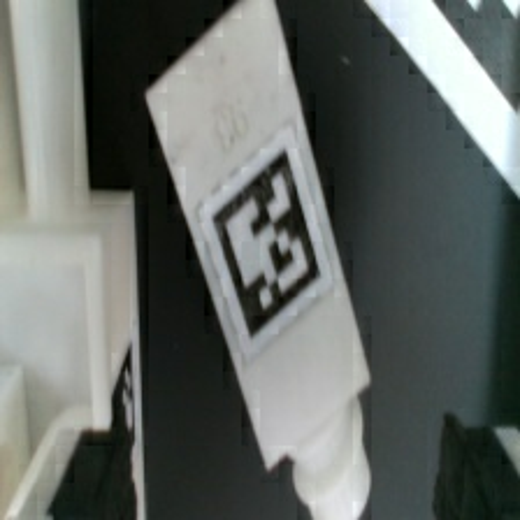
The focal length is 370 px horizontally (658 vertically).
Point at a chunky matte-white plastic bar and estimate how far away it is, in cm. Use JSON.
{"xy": [230, 126], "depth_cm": 8.2}
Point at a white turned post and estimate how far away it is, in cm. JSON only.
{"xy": [45, 33], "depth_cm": 9.4}
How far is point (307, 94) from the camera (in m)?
0.113
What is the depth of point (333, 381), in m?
0.093
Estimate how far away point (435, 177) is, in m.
0.120
